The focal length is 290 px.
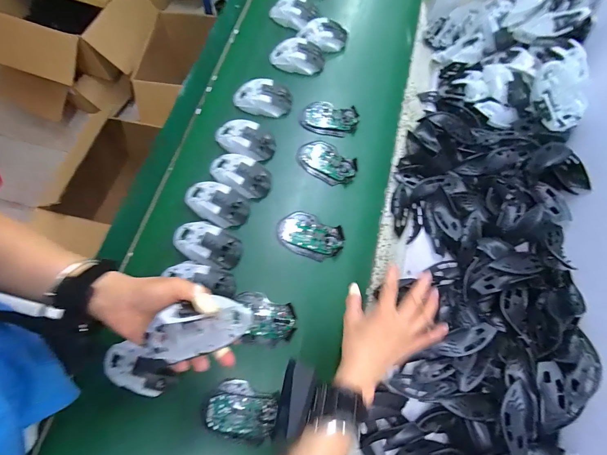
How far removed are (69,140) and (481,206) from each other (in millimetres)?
1711

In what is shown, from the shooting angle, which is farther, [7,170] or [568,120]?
[7,170]

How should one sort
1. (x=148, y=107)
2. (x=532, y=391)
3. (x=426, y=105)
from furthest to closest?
1. (x=148, y=107)
2. (x=426, y=105)
3. (x=532, y=391)

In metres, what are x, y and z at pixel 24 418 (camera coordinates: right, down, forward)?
(-0.333, 0.228, 0.346)

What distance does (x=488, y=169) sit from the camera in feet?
1.657

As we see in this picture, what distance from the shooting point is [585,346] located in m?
0.395

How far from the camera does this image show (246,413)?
16.29 inches

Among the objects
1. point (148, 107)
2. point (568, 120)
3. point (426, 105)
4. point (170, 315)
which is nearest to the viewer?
point (170, 315)

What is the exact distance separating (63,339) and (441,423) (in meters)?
0.629

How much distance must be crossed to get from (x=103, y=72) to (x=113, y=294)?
1356 mm

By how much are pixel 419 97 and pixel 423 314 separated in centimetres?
48.6

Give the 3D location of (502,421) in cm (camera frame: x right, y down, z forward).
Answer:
(27.3, 26.7, 39.8)

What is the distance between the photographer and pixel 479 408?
1.388 ft

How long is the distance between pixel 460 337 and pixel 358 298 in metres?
0.178

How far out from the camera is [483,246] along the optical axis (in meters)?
0.494

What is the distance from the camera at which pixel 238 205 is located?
0.505m

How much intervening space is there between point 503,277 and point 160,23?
1489 millimetres

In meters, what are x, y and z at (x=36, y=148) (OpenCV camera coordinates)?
(-1.276, -0.377, 1.381)

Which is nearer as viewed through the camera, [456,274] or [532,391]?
[532,391]

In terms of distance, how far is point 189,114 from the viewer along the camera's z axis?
596 millimetres

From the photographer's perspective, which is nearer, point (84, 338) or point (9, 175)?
point (84, 338)

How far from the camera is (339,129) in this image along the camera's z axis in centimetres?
58.8

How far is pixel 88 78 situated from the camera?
1263 mm
